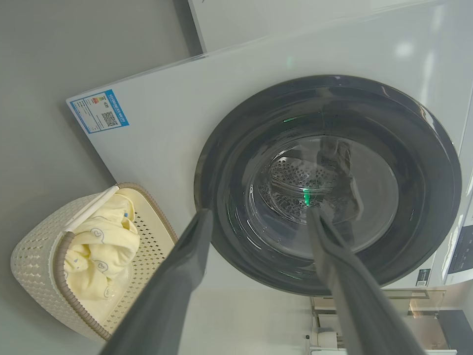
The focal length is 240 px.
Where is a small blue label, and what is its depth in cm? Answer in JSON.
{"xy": [97, 109], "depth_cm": 42.6}
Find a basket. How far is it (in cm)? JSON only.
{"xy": [38, 254], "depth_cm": 30.9}
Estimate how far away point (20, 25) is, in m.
0.425
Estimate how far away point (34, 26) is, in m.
0.451
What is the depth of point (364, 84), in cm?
34.7
